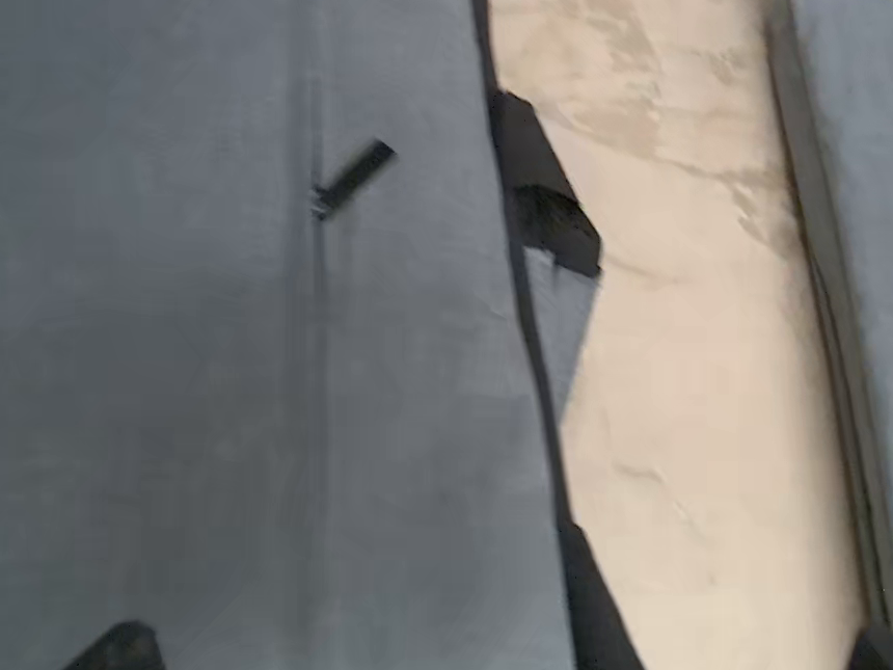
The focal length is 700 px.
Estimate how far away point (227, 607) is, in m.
0.169
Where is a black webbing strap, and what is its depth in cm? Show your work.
Position in the image: (557, 226)
Opposite edges: (493, 108), (578, 273)
Apparent span = sqrt((578 - 493)**2 + (273 - 108)**2) = 186 px
Actual span ~ 6.7 cm
Distance = focal length * actual span / apparent span = 700 * 6.7 / 186 = 25.2 cm
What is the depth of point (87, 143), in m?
0.208
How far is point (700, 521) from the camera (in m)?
0.249
